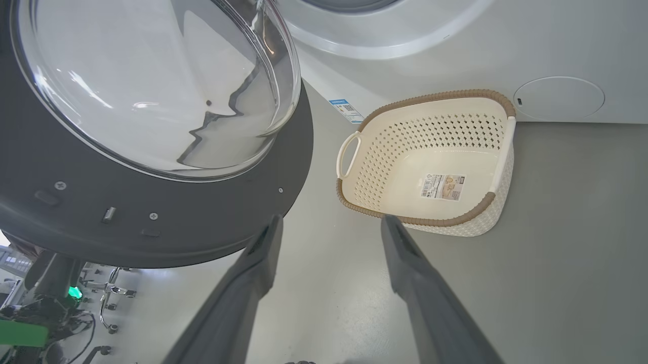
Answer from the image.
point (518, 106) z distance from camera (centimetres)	37.2
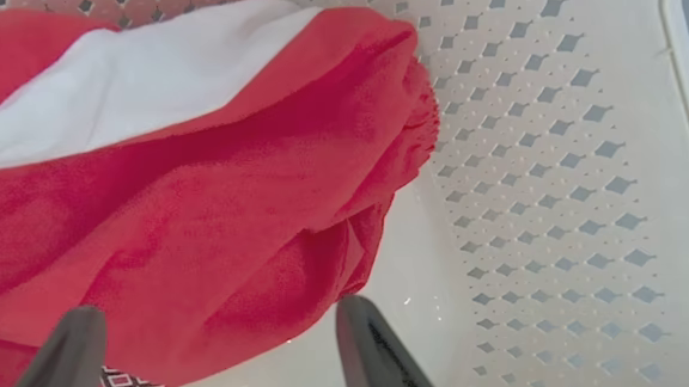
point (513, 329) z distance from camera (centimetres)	23.3
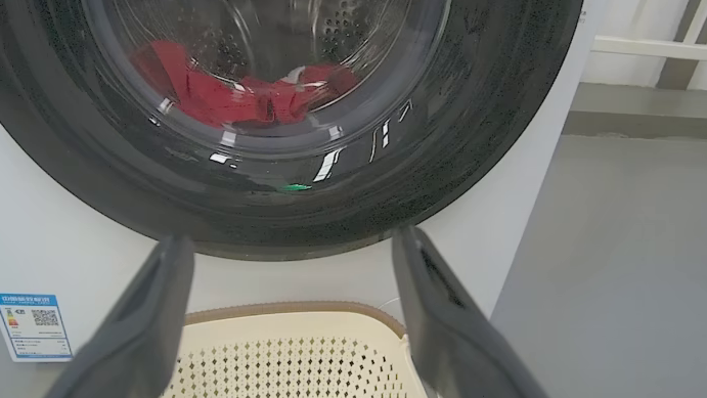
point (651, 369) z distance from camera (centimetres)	69.6
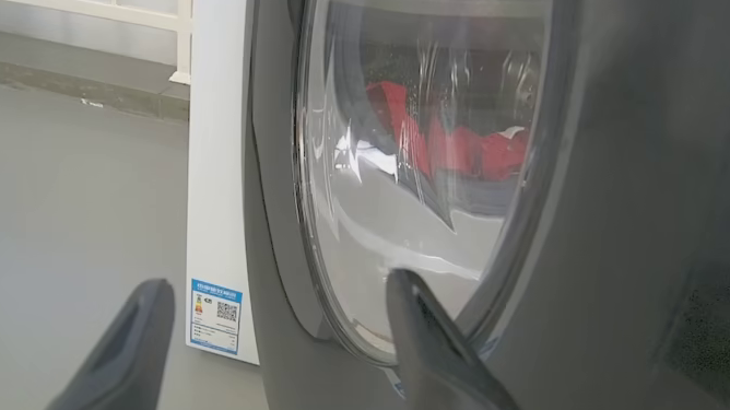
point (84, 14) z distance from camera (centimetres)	117.9
